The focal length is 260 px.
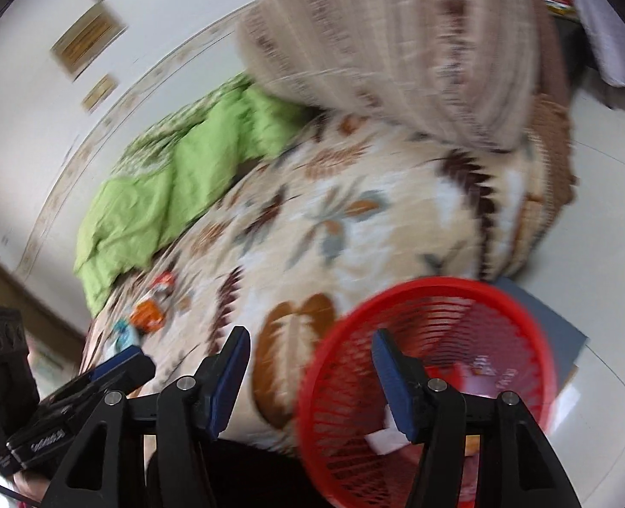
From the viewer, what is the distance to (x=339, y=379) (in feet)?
0.754

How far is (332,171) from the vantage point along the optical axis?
0.467m

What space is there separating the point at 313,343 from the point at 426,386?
0.200 metres

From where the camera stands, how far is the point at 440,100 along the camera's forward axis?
235 millimetres

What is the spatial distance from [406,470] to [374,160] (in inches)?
17.11

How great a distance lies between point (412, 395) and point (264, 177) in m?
0.632

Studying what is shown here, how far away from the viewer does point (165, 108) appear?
0.857m

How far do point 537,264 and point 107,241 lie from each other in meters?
1.244

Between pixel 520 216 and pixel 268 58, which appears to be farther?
pixel 268 58

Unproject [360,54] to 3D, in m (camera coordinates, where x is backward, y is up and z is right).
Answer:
(-0.313, 0.305, 0.073)

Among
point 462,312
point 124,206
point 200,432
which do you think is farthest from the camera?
point 124,206

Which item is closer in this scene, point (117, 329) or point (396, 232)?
point (396, 232)

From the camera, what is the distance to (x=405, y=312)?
0.234m

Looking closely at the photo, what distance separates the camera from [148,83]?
30.22 inches

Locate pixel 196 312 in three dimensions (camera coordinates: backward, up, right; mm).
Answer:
(-414, -100, -199)

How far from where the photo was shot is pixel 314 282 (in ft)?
1.003

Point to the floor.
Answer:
(607, 241)

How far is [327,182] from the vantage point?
1.475 ft
